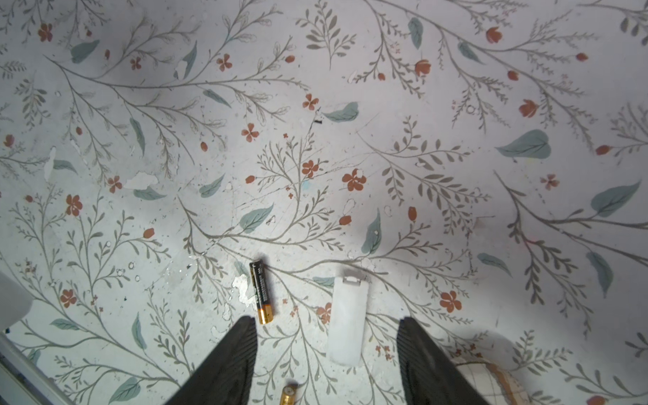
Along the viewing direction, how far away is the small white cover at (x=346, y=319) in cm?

~17.1cm

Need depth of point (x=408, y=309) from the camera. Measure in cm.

~17.3cm

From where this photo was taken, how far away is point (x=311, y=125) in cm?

~18.8cm

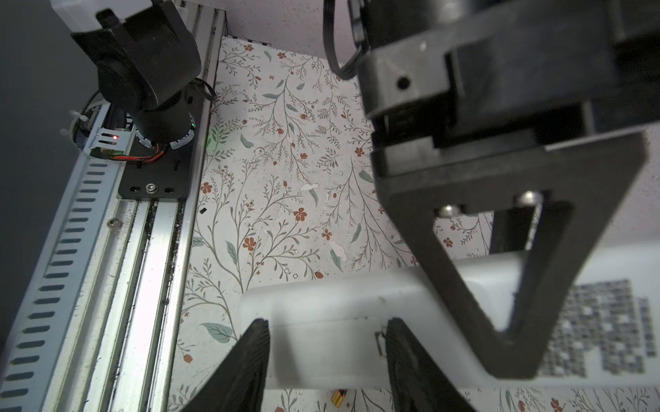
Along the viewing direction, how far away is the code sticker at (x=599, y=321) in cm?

~7.9cm

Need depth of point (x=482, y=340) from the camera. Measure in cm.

~8.2cm

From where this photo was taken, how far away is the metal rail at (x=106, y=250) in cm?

~24.7cm

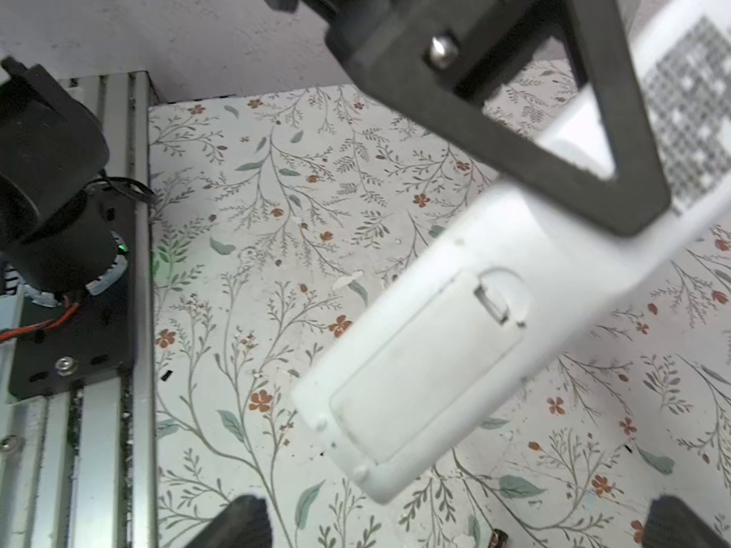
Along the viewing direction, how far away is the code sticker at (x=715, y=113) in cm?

~9.6cm

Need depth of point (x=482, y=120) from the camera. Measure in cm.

~10.8cm

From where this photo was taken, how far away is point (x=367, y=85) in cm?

~11.1cm

